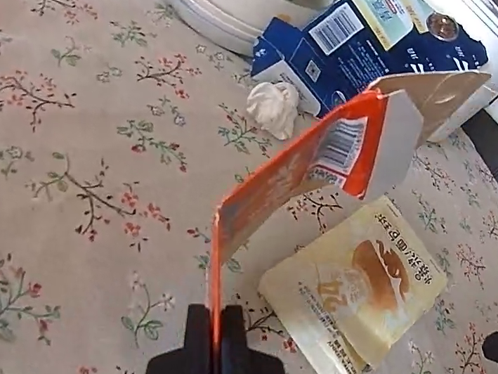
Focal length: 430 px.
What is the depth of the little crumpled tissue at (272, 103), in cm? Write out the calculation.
Physical span ≈ 4.0 cm
Endpoints: (269, 134), (274, 83)
Apparent span = sqrt((274 - 269)^2 + (134 - 83)^2) = 51 px
Depth = focal length * physical span / apparent span = 430 * 4.0 / 51 = 33.7 cm
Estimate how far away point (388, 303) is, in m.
0.28
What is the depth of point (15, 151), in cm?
23.3
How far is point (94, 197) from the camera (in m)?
0.24
